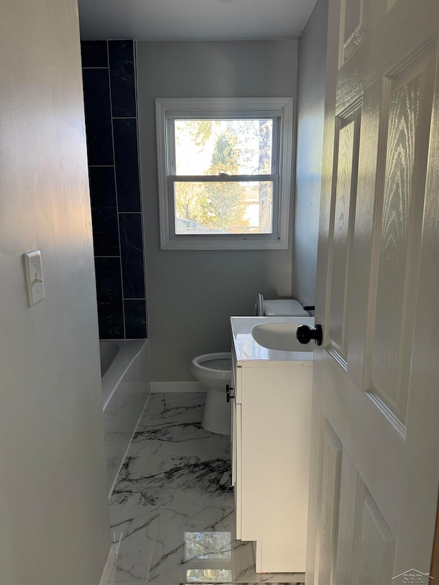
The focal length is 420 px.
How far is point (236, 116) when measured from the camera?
2.92m

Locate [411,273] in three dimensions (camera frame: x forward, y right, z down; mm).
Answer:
(658, 301, -30)

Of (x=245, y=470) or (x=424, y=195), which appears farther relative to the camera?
(x=245, y=470)

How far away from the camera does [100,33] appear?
8.80 feet

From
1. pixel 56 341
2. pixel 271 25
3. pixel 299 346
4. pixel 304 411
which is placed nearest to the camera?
pixel 56 341

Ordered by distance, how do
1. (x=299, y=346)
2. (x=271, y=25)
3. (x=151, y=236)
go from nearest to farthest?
(x=299, y=346) → (x=271, y=25) → (x=151, y=236)

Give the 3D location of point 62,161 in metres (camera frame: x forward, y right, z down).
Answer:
(1.14, -0.43, -0.36)

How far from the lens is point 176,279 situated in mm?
3141

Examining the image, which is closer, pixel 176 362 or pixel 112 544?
pixel 112 544

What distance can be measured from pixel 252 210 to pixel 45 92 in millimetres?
2161

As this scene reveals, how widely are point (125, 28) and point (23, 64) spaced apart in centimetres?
205

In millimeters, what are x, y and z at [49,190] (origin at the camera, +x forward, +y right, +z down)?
(1053, -429, -257)

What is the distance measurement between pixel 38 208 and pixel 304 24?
233 centimetres

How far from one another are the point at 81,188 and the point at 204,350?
2106mm

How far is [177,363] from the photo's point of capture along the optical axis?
327cm

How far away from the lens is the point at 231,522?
75.9 inches

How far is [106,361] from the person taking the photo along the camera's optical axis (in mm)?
3078

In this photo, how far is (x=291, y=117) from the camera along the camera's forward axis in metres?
2.89

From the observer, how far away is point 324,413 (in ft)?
3.80

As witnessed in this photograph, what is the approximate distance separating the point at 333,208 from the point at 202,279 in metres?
2.11

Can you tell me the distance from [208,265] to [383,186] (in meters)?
2.39

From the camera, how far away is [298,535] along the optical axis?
162 cm
